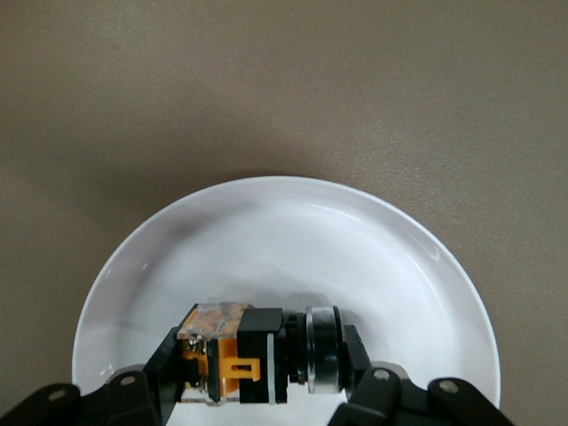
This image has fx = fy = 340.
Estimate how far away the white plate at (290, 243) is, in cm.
14.2
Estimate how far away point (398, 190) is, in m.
0.155
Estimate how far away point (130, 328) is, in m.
0.158
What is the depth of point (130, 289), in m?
0.154
